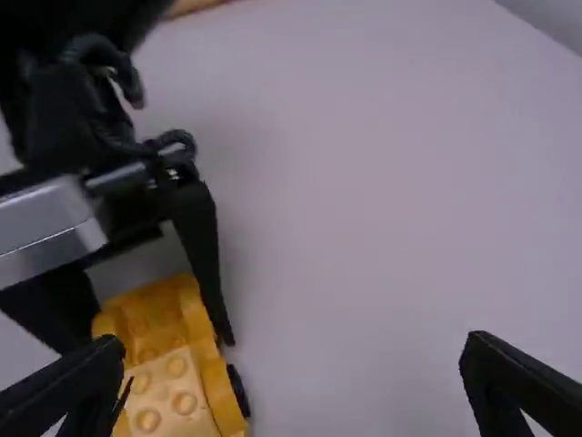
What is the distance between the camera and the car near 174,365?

Looks like 6.4 in.

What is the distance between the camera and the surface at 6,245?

Looks like 4.0 in.

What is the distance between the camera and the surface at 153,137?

Looks like 11.5 in.

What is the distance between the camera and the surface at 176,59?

Looks like 13.7 in.

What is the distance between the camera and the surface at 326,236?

Looks like 9.3 in.

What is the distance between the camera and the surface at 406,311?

Looks like 8.1 in.

